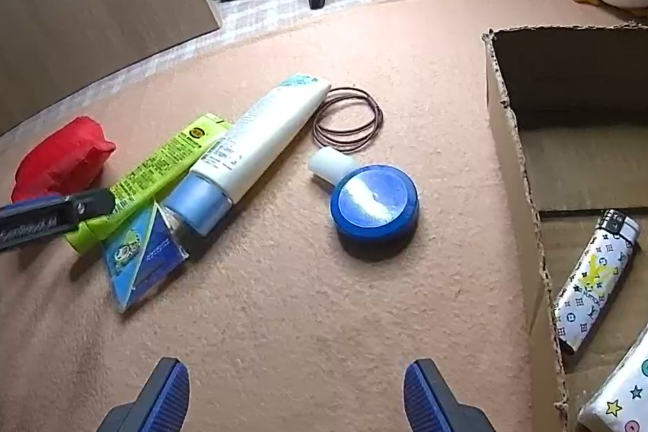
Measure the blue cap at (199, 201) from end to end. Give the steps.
Actual size: about 2.9 cm
Opposite edges: (184, 220), (214, 184)
Size in the image = sqrt((214 - 184)^2 + (220 - 184)^2) = 47 px
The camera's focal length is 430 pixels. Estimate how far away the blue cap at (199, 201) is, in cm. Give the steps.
Distance = focal length * actual size / size in the image = 430 * 2.9 / 47 = 26.5 cm
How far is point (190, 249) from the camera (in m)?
0.279
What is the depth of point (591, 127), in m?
0.213
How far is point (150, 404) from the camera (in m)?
0.090
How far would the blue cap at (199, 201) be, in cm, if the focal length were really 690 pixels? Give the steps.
Distance = focal length * actual size / size in the image = 690 * 2.9 / 47 = 42.6 cm
